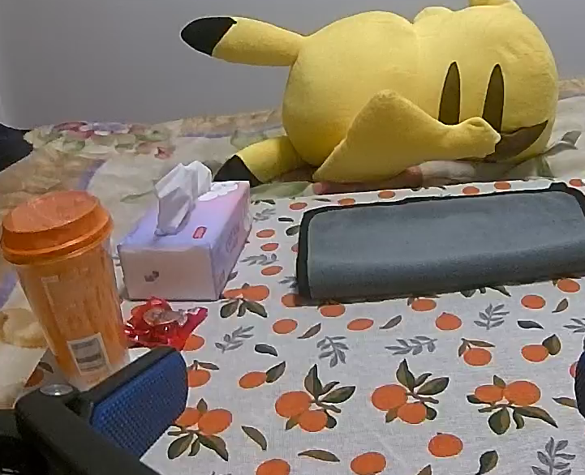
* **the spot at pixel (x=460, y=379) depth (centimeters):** 40.2
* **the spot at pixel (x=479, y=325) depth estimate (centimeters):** 45.6
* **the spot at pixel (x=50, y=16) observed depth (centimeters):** 181.3
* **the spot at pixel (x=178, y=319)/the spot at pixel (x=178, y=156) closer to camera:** spot at pixel (x=178, y=319)
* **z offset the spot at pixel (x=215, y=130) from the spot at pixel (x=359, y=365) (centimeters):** 67.1
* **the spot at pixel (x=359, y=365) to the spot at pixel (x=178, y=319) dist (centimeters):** 16.1
